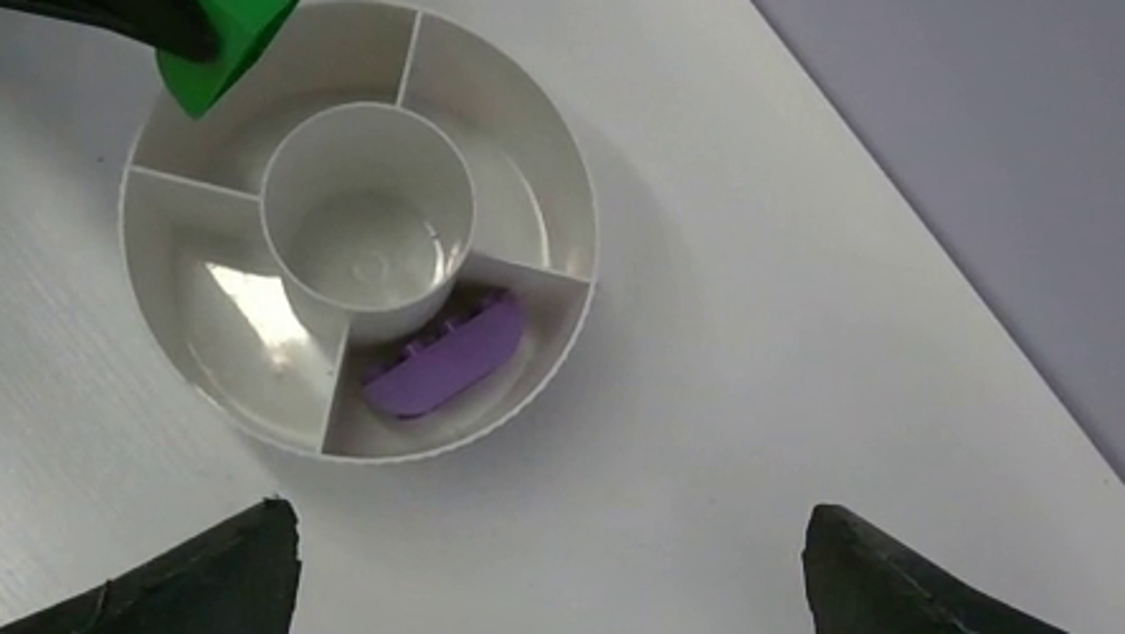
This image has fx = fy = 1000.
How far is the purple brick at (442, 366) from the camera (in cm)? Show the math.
True size ~ 6.2 cm
Edge pixels: (370, 407), (525, 320)
Apparent size = sqrt((525 - 370)**2 + (407 - 320)**2) = 178 px
Distance from the camera = focal length * true size / apparent size = 1000 * 6.2 / 178 = 34.8 cm
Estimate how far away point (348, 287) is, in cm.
37.4
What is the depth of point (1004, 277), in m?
0.447
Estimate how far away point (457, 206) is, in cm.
31.0
